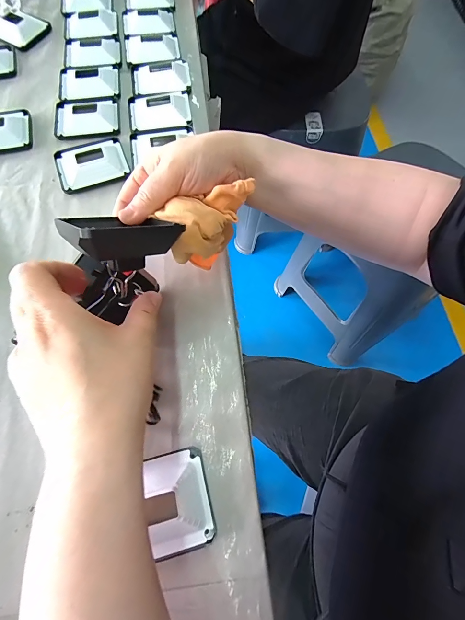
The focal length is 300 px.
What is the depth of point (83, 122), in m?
0.38
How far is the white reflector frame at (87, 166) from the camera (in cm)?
35.6
